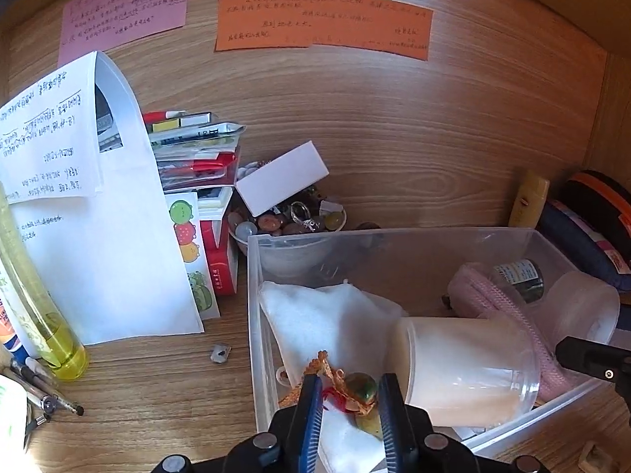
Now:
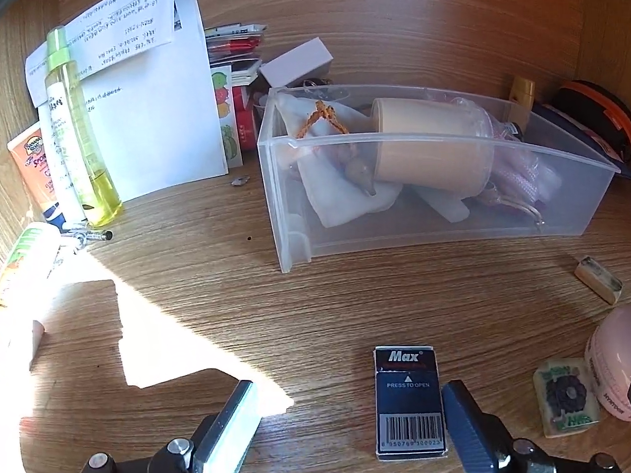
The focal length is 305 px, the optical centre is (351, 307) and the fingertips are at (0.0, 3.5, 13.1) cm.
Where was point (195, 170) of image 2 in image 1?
[164, 325]
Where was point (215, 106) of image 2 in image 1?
[178, 249]
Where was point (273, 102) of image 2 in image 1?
[258, 302]
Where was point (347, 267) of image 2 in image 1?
out of view
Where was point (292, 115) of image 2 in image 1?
[287, 339]
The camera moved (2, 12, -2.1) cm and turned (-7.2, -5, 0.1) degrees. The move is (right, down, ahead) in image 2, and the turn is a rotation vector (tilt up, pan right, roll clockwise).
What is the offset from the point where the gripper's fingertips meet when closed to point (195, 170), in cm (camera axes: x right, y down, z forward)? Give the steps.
Same point in image 1: (164, 325)
Lens distortion: too large to triangulate
Estimated depth: about 24.5 cm
Right of the camera: about -15.2 cm
Down from the camera: about -13.3 cm
Offset = (right, down, depth) - fingertips = (-15.2, -13.3, 24.5) - (0.0, 3.5, 13.1) = (-15.2, -16.8, 11.4) cm
If I closed now, would that point be between the fingertips? no
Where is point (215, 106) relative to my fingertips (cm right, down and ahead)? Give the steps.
Same point in image 1: (178, 249)
Lens distortion: too large to triangulate
Estimated depth: about 20.4 cm
Right of the camera: about -11.9 cm
Down from the camera: about -17.5 cm
Offset = (right, down, depth) - fingertips = (-11.9, -17.5, 20.4) - (0.0, 3.5, 13.1) = (-11.9, -21.0, 7.3) cm
If I closed now, would that point be between the fingertips? no
